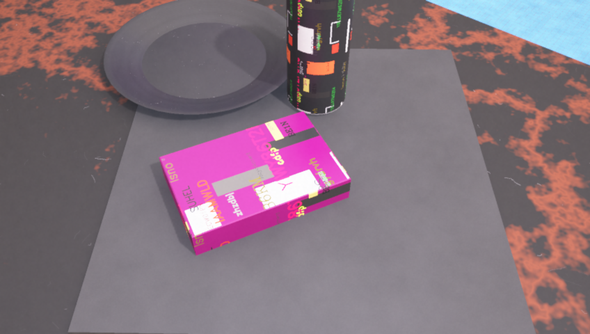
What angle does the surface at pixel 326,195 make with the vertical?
0 degrees
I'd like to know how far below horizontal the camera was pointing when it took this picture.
49 degrees
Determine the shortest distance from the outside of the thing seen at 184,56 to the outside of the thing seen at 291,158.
36 millimeters
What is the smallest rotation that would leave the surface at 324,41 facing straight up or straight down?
90 degrees
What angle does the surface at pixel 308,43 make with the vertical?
0 degrees
